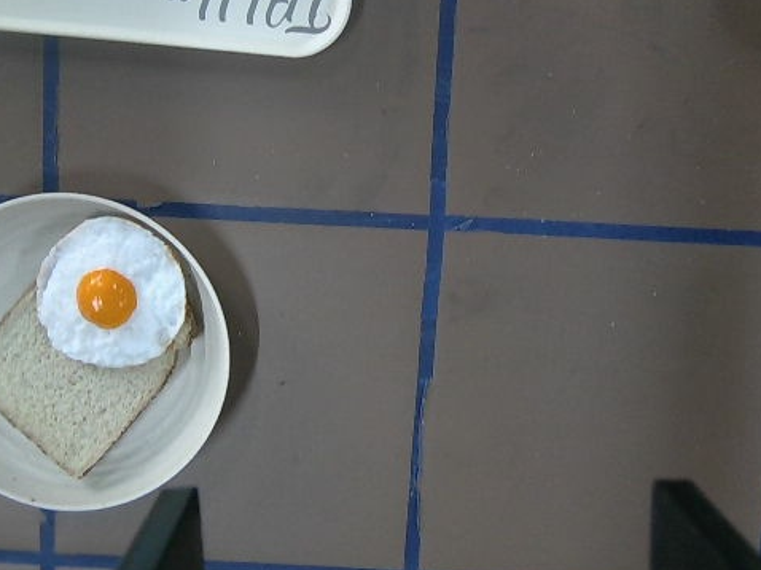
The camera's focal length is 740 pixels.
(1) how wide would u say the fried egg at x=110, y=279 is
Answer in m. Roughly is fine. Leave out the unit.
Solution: 0.09
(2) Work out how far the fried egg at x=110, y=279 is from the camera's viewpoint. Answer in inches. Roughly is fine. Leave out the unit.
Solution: 17
